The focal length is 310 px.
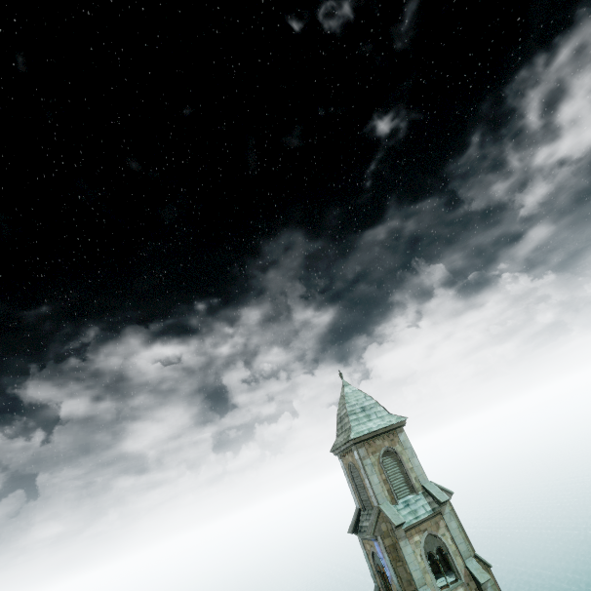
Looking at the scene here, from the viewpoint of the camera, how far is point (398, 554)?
20473mm

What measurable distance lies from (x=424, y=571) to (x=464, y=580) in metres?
2.87

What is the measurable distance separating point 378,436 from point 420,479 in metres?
4.41

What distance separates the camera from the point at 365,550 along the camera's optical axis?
23.6 metres

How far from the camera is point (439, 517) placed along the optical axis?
71.5ft

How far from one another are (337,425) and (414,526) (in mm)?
9900

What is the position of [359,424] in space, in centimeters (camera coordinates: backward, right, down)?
(-2606, 552, 1292)

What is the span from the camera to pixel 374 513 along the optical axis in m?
22.1

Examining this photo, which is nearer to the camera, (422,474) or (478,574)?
(478,574)

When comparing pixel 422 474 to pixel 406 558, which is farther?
pixel 422 474

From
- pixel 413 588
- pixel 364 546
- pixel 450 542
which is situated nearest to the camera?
pixel 413 588

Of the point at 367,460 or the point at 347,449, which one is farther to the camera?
the point at 347,449

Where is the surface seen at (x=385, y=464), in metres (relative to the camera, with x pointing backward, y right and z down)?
(-24.16, 7.31, 15.35)

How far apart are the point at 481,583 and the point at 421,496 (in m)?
5.61

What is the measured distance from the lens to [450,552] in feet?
67.1

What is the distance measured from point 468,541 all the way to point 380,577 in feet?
23.6

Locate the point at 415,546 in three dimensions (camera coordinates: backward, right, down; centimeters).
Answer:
(-2038, 842, 1896)

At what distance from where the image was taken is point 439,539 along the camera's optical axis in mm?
20942

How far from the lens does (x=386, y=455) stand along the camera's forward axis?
24673 millimetres

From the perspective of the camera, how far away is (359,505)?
25436mm

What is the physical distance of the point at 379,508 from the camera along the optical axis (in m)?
22.0

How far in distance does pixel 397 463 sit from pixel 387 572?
715cm

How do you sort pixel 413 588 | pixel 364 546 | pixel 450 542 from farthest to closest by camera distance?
1. pixel 364 546
2. pixel 450 542
3. pixel 413 588
